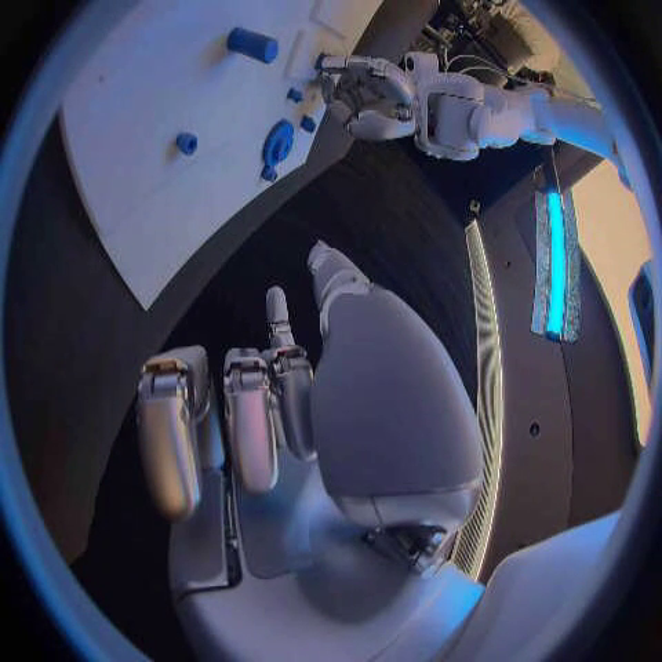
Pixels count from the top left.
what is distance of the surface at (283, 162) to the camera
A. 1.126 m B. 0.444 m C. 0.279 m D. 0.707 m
C
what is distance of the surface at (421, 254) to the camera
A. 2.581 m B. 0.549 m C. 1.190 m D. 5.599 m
C
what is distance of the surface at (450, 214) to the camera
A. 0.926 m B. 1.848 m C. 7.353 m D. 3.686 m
B
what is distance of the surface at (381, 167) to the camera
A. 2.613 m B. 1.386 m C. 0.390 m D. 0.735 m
B
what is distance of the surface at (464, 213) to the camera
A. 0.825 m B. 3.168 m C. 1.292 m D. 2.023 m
D
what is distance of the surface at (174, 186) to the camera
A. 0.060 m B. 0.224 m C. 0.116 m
C
